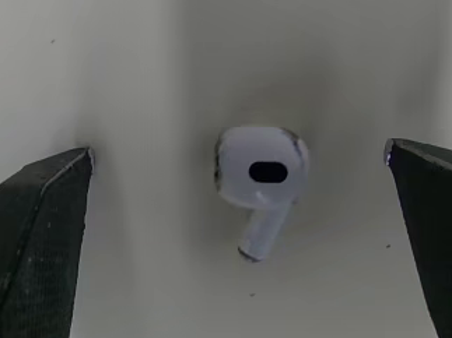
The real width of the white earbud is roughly 0.6 in.
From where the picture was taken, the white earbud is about 3.9 in away.
